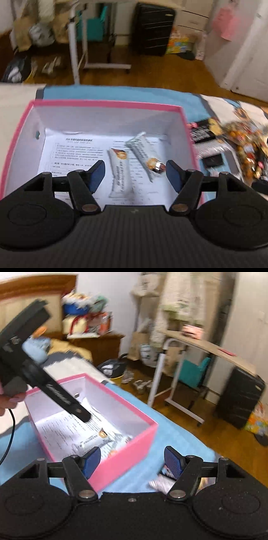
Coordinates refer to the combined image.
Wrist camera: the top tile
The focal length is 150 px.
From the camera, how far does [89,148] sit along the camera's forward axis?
1.025ft

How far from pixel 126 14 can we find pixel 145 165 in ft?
4.666

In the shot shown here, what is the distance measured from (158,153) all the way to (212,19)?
1.638 meters

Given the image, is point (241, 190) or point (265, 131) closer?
point (241, 190)

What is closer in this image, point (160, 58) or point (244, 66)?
point (244, 66)

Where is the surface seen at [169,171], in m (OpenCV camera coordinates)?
(0.030, 0.032, 0.127)

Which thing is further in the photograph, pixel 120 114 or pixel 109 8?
pixel 109 8

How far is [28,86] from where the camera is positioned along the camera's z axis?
1.304 ft

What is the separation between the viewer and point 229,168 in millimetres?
327

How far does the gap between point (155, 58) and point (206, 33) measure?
2.333ft

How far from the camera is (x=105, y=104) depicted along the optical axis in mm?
250

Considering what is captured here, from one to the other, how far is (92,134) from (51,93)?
19.3 cm

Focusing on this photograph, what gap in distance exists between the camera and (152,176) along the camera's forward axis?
0.294 metres

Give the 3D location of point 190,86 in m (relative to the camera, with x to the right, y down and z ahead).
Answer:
(0.475, -0.394, 1.183)

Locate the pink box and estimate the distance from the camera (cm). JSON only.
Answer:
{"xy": [98, 103], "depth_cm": 24.6}

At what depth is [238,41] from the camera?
2.900 feet

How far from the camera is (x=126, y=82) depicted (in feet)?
3.593

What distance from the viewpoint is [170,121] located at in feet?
0.953

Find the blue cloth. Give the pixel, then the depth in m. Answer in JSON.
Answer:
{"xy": [111, 94], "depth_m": 0.402}
